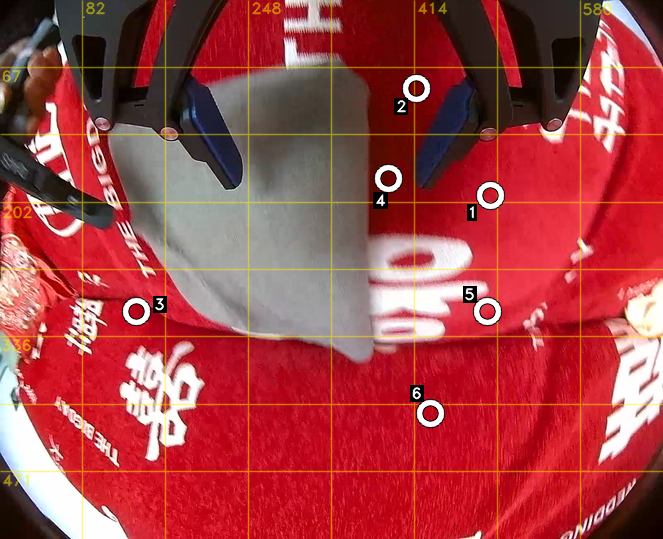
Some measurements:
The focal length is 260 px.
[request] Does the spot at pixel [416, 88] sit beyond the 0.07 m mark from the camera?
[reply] yes
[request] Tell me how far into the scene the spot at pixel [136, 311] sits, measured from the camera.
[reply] 0.408 m
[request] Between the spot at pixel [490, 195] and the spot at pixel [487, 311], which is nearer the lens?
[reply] the spot at pixel [490, 195]
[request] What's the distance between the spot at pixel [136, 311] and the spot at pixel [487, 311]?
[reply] 0.620 m
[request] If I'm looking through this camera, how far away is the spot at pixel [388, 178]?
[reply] 0.188 m
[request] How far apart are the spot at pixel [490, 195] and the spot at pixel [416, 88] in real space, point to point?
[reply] 0.109 m
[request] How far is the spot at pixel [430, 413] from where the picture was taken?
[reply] 0.240 m
